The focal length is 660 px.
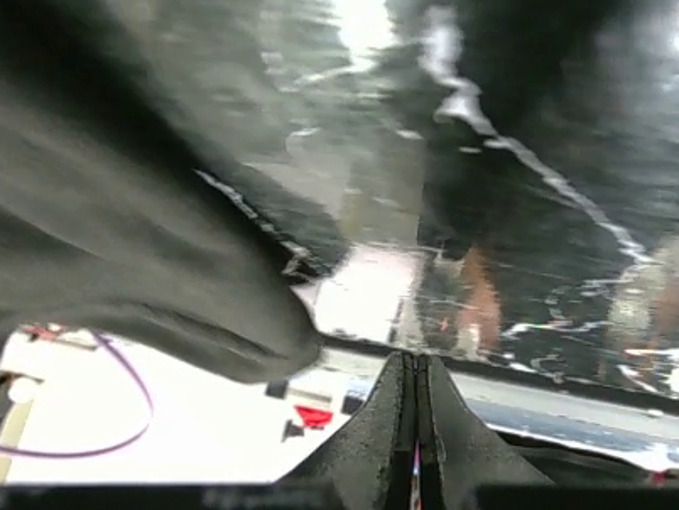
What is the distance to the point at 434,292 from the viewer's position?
0.132m

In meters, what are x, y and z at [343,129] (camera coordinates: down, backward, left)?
(-0.012, -0.067, -0.001)

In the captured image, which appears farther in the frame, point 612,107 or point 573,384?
point 573,384

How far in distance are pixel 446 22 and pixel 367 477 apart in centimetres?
5.5

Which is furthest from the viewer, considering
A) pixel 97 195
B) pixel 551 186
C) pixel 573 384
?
pixel 573 384

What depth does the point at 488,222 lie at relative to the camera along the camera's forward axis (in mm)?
82

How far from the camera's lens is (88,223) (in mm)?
99

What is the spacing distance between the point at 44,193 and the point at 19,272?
3.4cm

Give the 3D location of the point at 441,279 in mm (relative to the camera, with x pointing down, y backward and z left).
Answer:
(4, -119, -19)

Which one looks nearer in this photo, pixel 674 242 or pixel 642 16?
pixel 642 16

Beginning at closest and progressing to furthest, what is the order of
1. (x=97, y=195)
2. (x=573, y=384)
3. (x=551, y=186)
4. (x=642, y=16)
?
1. (x=642, y=16)
2. (x=551, y=186)
3. (x=97, y=195)
4. (x=573, y=384)

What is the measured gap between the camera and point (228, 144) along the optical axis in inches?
3.11

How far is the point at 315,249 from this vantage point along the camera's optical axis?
119 mm

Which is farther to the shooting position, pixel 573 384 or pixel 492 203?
pixel 573 384

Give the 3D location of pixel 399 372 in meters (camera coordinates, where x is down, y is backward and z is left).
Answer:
(0.023, -0.129, -0.012)

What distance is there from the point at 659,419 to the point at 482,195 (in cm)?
22.7

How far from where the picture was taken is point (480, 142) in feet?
0.200

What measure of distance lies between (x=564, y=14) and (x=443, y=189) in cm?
3.5

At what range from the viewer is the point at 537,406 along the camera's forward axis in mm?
289

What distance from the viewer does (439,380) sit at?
4.81 inches

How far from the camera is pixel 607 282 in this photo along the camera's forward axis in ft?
0.306

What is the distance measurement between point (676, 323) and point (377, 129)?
7.2 centimetres

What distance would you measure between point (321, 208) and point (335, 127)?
29 millimetres
